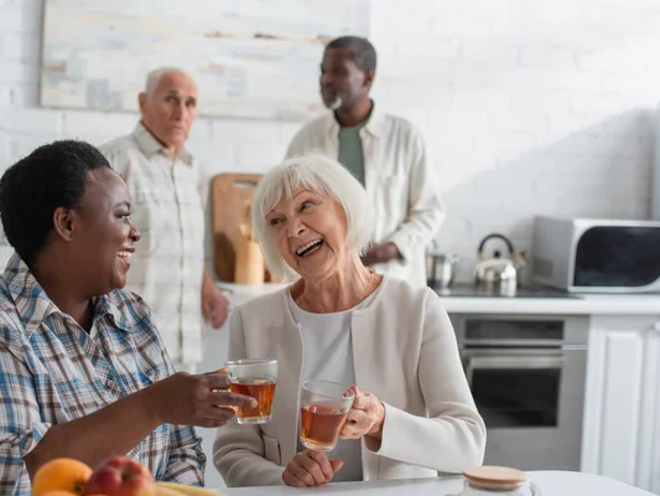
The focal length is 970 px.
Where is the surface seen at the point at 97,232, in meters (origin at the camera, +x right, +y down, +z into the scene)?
(-0.39, -0.03, 1.63)

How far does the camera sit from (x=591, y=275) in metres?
4.11

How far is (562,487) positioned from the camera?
1659 mm

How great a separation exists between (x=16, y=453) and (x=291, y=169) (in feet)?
2.79

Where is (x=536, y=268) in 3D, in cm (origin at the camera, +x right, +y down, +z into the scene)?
(95, 9, 441)

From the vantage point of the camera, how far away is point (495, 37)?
4325mm

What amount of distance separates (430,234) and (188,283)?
90 cm

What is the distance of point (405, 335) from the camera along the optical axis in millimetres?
1977

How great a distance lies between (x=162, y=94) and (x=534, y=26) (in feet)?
6.04

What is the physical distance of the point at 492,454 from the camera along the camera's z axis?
12.6 feet

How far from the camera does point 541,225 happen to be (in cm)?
438

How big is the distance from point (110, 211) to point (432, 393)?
73cm

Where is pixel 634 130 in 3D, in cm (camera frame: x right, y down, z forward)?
(145, -56, 459)

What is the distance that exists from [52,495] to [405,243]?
2.49 meters

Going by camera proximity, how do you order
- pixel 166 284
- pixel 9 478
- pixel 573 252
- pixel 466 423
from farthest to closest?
1. pixel 573 252
2. pixel 166 284
3. pixel 466 423
4. pixel 9 478

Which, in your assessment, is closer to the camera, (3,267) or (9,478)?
(9,478)

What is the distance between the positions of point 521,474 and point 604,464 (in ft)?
9.39

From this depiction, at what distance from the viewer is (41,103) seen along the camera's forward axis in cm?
380

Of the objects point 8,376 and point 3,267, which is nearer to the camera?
point 8,376

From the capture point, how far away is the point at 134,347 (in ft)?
5.76

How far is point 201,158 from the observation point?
399 cm

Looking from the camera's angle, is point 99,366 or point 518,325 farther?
point 518,325

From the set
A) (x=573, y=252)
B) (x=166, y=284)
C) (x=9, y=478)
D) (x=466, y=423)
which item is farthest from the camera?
(x=573, y=252)
